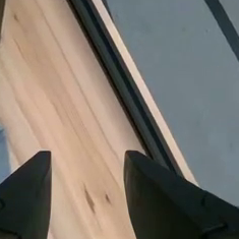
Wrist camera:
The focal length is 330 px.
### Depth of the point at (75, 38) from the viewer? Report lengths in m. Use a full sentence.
Seen from the camera, the point at (75, 38) lies at a depth of 0.381 meters.

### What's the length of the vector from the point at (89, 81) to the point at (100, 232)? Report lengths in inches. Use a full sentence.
distance from the point at (89, 81) to the point at (100, 232) is roughly 6.5 inches

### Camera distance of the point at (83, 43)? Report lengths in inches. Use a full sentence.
The distance from the camera to the point at (83, 43) is 15.1 inches.

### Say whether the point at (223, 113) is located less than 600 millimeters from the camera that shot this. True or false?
False.

